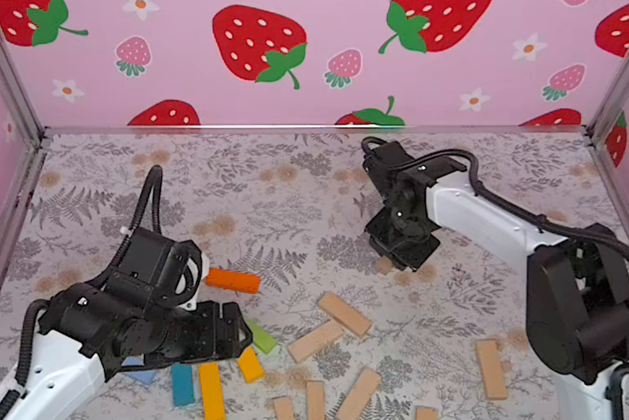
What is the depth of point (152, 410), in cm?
87.2
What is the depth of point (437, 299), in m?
0.990
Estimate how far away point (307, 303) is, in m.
0.985
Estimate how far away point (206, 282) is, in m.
0.996
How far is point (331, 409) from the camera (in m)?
0.873
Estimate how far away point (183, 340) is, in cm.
66.2
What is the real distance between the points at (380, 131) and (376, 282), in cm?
37.0
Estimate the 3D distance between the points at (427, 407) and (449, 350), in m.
0.106
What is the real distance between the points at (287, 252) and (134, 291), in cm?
47.8
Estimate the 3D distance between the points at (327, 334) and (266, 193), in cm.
31.1
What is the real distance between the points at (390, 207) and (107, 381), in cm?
52.2
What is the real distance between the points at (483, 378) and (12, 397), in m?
0.680
